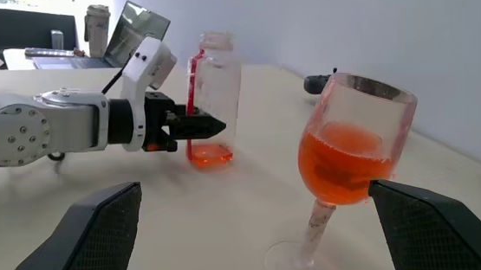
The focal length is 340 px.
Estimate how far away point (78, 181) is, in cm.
36.9
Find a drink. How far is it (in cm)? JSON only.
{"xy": [342, 159], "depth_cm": 21.5}
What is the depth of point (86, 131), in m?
0.342
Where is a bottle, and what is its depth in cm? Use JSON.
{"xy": [213, 69], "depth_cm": 37.7}
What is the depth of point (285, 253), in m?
0.325
